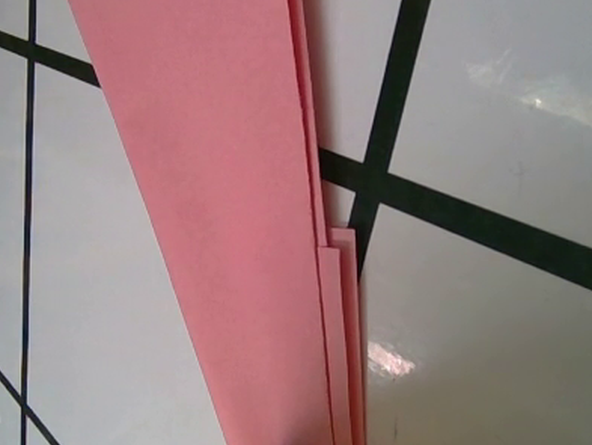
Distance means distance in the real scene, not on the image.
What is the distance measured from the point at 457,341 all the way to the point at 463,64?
1.25 inches

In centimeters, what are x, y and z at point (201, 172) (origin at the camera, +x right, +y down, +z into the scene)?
(-1.5, -0.8, 9.6)

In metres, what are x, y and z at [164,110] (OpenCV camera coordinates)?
(-0.022, -0.019, 0.101)

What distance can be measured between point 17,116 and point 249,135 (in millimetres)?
88

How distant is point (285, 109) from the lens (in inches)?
3.21

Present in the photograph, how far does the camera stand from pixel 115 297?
125 millimetres

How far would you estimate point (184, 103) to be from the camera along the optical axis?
97 millimetres

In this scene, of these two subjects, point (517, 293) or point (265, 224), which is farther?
point (265, 224)

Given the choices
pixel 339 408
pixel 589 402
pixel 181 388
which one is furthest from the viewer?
pixel 181 388

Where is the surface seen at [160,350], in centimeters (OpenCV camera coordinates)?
(-2.7, 2.5, 11.5)

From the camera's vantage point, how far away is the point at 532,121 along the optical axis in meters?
0.06

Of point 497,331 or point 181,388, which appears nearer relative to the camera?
point 497,331

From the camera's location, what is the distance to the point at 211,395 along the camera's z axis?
0.10 metres

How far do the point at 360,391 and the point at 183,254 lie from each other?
40mm

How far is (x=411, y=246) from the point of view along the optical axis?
0.243ft

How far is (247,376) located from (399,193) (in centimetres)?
4.0

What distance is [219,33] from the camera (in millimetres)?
88

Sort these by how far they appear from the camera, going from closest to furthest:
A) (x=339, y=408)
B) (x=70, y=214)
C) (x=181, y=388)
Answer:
(x=339, y=408)
(x=181, y=388)
(x=70, y=214)

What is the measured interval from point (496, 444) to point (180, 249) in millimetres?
60

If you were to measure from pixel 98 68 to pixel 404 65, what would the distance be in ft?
0.22

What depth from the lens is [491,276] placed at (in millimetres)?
67

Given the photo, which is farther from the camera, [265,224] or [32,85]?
[32,85]

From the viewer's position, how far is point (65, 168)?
13.4cm
